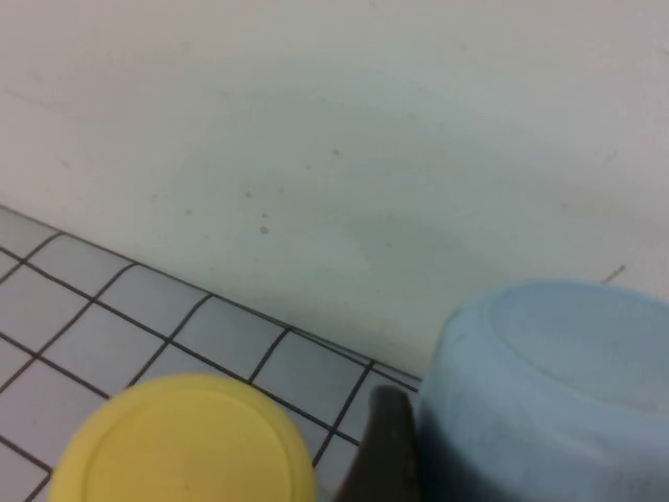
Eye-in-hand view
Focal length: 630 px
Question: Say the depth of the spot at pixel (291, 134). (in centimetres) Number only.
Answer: 23.7

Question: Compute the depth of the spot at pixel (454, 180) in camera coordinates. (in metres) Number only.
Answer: 0.221

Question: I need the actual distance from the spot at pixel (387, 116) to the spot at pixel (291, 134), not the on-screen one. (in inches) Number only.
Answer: 1.6

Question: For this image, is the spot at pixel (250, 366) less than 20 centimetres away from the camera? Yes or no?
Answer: No.

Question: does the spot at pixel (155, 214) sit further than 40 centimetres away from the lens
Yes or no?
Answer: No.

